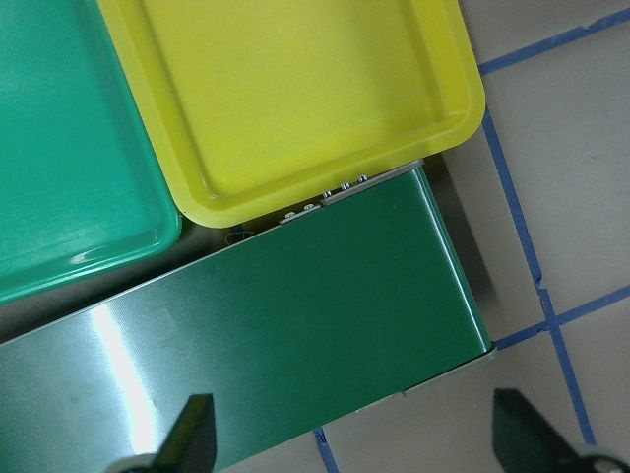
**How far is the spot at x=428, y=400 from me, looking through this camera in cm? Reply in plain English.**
Depth: 42.2 cm.

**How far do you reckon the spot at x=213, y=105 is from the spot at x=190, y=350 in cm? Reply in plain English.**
Straight line: 19.7 cm.

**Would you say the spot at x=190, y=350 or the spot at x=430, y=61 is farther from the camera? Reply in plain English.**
The spot at x=430, y=61 sits farther back.

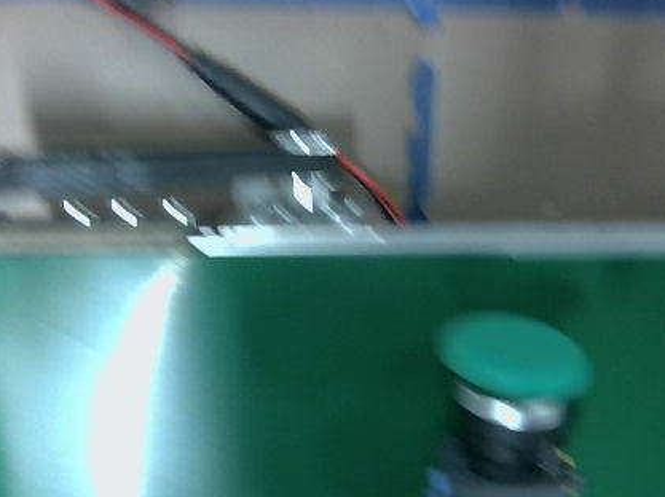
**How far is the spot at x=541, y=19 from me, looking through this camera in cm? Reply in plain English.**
Depth: 28.8 cm.

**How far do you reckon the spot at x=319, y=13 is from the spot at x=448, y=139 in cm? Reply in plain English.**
Straight line: 7.0 cm.

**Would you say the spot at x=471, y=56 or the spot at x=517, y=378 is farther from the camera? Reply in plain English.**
The spot at x=471, y=56 sits farther back.

